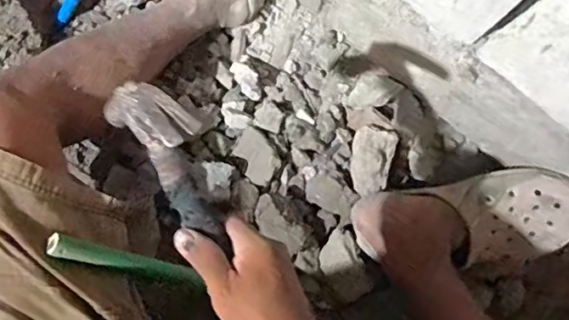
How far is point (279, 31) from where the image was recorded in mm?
816

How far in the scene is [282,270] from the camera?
43.7cm

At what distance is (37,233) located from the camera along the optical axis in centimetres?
50.7

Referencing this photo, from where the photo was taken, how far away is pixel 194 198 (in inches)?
17.21

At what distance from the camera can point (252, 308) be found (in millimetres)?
418

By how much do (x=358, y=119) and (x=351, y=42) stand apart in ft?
0.405

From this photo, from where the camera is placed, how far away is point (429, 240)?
0.738 meters

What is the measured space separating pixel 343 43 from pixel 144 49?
324 millimetres

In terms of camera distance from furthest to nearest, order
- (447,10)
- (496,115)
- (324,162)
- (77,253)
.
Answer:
(324,162) → (496,115) → (447,10) → (77,253)

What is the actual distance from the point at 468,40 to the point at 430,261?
28.5cm

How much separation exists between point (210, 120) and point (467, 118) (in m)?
0.360

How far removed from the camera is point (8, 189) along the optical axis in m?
0.485

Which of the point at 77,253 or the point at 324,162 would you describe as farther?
the point at 324,162

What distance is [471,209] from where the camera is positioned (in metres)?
0.716

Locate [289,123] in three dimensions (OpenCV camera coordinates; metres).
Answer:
(0.003, -0.056, 0.789)

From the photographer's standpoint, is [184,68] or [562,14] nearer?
[562,14]

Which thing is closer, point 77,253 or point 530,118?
point 77,253

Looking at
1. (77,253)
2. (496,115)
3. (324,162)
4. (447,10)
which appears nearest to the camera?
(77,253)

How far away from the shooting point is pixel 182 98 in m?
0.778

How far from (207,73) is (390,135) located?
28.5 cm

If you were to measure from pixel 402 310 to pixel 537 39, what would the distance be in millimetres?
378

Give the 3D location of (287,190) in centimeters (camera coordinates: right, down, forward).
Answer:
(-0.1, 4.2, 78.4)

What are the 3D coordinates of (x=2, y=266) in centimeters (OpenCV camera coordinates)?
(-27.3, 10.4, 48.3)
